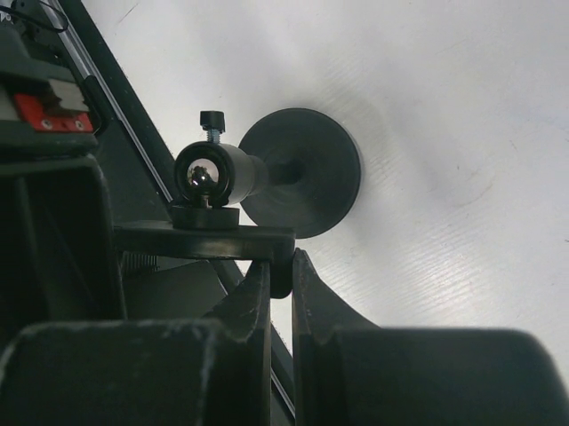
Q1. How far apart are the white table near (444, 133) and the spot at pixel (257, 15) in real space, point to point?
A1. 20.7cm

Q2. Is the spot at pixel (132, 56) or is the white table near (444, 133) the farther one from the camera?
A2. The spot at pixel (132, 56)

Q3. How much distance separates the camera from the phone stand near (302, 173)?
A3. 30.5cm

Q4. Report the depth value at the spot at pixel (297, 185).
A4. 30.7cm

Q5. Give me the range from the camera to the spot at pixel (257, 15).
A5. 33.0cm

